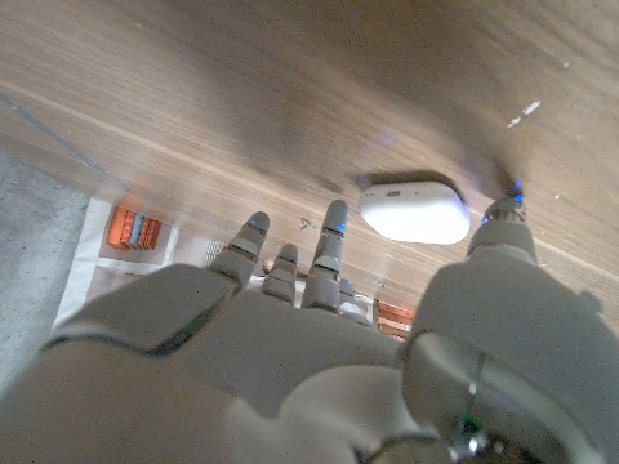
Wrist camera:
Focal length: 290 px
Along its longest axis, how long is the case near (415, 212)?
Approximately 58 millimeters.
